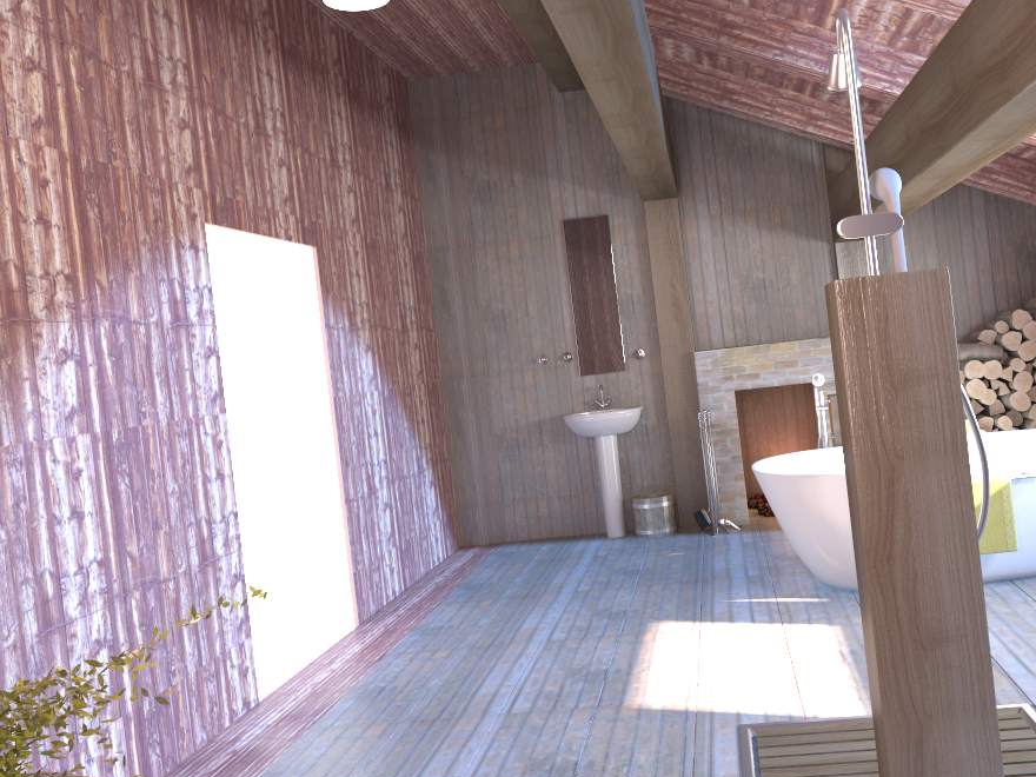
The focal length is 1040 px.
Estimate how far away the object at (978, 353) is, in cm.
730.2
